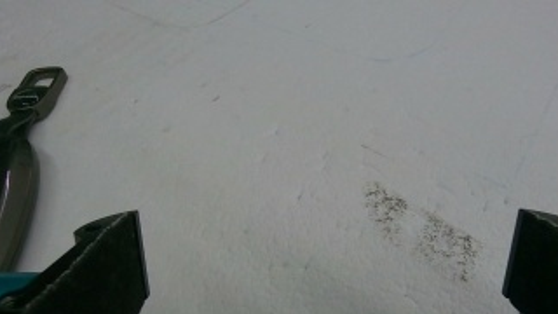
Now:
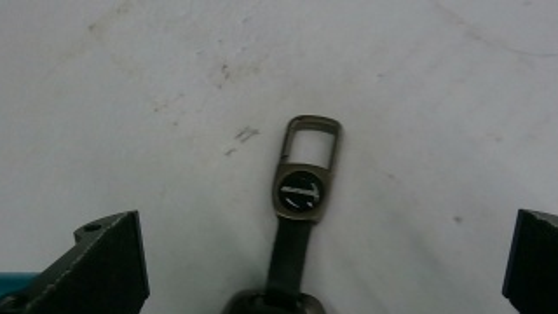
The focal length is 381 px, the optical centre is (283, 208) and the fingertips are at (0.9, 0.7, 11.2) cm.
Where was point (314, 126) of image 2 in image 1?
[46, 72]
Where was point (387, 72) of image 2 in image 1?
[102, 46]
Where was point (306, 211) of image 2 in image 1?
[29, 106]
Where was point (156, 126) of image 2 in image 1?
out of view
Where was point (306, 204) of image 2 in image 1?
[30, 103]
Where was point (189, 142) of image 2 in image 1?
out of view
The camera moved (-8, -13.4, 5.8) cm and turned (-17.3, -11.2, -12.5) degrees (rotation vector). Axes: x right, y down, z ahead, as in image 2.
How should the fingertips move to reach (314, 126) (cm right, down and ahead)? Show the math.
In image 1: (46, 72)
Lens distortion: small
Corrected for the turn = (46, 72) rotated by (17.3, 11.2, 12.5) degrees = (156, -104)
Shift in y = -104 - 126 = -230 px
Pixels from centre = -104 - 208 = -312 px
Depth = (focal length * move down - pixels from centre * move ahead) / shift = (381 * (-13.4) - (-312) * 5.8) / (-230) = (-5105.4 - (-1809.6)) / (-230) = -3295.8 / (-230) = 14.3 cm
Right of the camera = (x - centre x) * depth / focal length = (314 - 283) * 14.3 / 381 = 1.2 cm
Down from the camera = (y - centre y) * depth / focal length = (126 - 208) * 14.3 / 381 = -3.1 cm
Offset = (right, down, depth) - fingertips = (1.2, -3.1, 14.3) - (0.9, 0.7, 11.2) = (0.3, -3.8, 3.1) cm
Is that point where the fingertips would close? no
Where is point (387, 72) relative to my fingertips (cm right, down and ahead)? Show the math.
In image 1: (102, 46)
Lens distortion: small
Corrected for the turn = (102, 46) rotated by (17.3, 11.2, 12.5) degrees = (216, -132)
Shift in y = -132 - 72 = -204 px
Pixels from centre = -132 - 208 = -340 px
Depth = (focal length * move down - pixels from centre * move ahead) / shift = (381 * (-13.4) - (-340) * 5.8) / (-204) = (-5105.4 - (-1972)) / (-204) = -3133.4 / (-204) = 15.4 cm
Right of the camera = (x - centre x) * depth / focal length = (387 - 283) * 15.4 / 381 = 4.2 cm
Down from the camera = (y - centre y) * depth / focal length = (72 - 208) * 15.4 / 381 = -5.5 cm
Offset = (right, down, depth) - fingertips = (4.2, -5.5, 15.4) - (0.9, 0.7, 11.2) = (3.3, -6.2, 4.2) cm
Is that point where the fingertips would close? no
